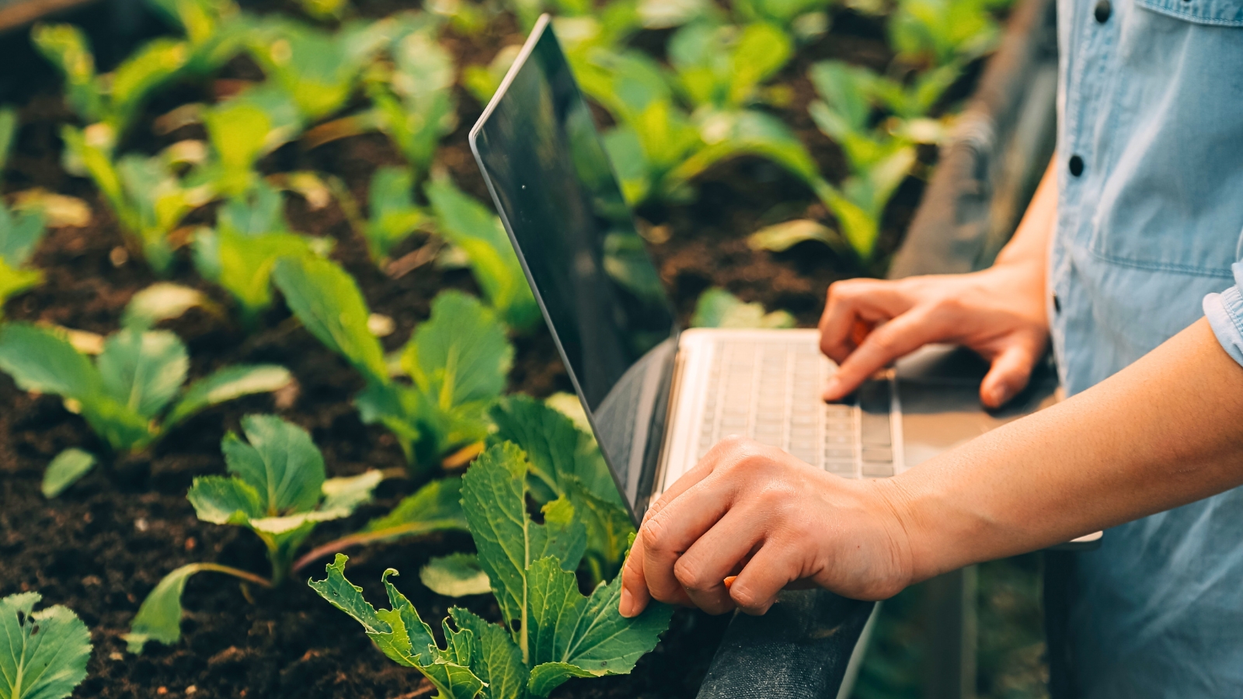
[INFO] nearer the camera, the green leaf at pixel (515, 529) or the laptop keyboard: The green leaf
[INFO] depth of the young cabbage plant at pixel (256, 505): 72.0 cm
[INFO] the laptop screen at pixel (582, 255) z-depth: 69.4 cm
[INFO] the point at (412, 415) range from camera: 80.4 cm
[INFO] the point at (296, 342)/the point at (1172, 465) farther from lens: The point at (296, 342)
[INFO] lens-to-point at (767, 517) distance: 58.1 cm
